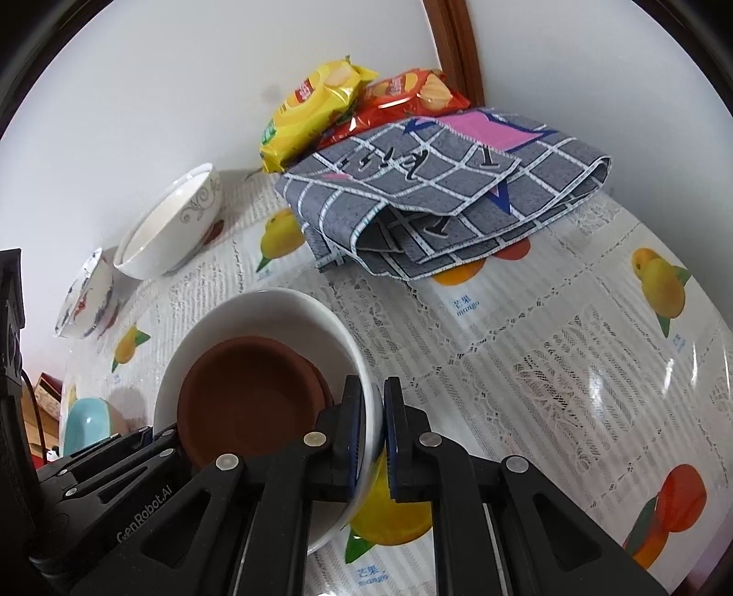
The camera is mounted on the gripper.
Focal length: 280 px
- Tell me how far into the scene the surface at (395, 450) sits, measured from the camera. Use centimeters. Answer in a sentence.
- The estimated depth of the surface at (395, 450) from the camera is 7.3 centimeters.
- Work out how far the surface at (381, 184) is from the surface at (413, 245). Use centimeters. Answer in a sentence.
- A string stretched from the surface at (381, 184) to the surface at (413, 245) would measure 6.9 centimeters.
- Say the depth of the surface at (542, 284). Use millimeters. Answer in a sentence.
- The surface at (542, 284) lies at roughly 164 millimeters from the camera.
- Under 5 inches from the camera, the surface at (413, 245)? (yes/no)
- no
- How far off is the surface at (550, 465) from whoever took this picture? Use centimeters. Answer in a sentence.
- The distance between the lens and the surface at (550, 465) is 10.9 centimeters.
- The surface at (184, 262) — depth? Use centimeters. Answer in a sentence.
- The surface at (184, 262) has a depth from the camera of 30.3 centimeters.
